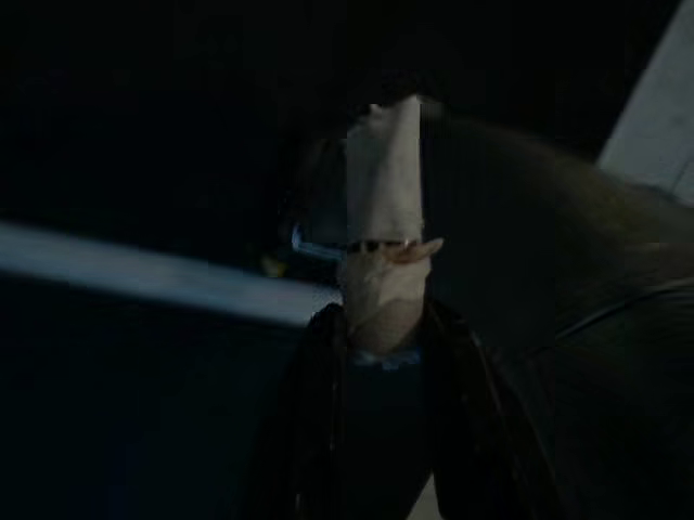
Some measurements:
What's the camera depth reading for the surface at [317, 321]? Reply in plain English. Around 9.8 cm.
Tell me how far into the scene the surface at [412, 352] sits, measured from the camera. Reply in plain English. About 9.9 cm from the camera.
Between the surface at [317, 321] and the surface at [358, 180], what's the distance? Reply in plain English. Somewhere around 3.5 cm.
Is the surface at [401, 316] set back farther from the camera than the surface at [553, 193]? nope
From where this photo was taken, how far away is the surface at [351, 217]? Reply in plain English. Approximately 10.6 cm.
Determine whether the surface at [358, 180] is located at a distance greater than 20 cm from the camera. nope
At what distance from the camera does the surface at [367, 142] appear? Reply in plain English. It's roughly 10.7 cm from the lens.
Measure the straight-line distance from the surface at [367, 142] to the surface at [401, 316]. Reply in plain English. Just about 4.3 cm.
